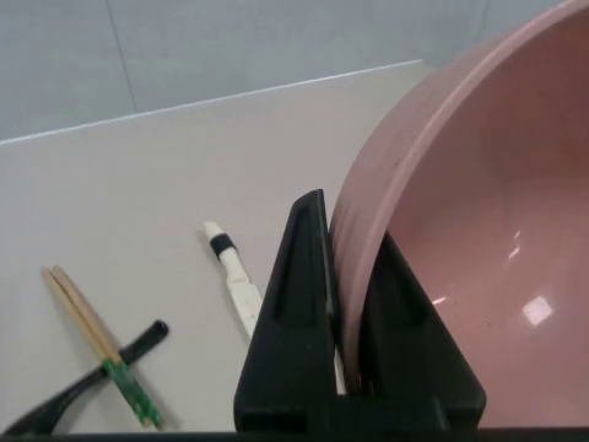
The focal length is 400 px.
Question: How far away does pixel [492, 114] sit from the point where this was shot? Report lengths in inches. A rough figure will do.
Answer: 5 in, roughly.

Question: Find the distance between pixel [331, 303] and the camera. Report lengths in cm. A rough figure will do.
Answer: About 8 cm.

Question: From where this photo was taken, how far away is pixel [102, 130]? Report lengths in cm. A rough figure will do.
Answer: I'd estimate 65 cm.

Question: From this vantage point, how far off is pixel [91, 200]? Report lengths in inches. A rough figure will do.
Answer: It's 20 in away.

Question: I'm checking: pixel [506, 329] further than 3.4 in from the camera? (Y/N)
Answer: Y.

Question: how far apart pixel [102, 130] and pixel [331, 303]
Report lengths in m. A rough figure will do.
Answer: That's roughly 0.67 m.

